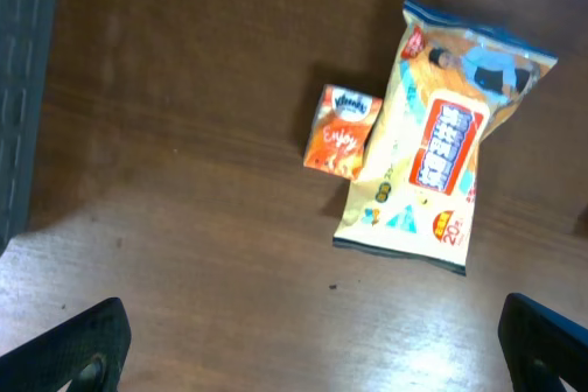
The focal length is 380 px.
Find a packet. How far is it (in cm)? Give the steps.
Position in the image: (464, 71)
Edges: (412, 256), (481, 27)
Size in the image = √((481 - 412)² + (256 - 27)²) = 239 px
True size ≈ 20.7 cm
Depth = focal length · true size / size in the image = 380 · 20.7 / 239 = 32.9 cm
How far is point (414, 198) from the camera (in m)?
0.342
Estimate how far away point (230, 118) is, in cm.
34.9
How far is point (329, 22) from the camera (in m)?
0.338
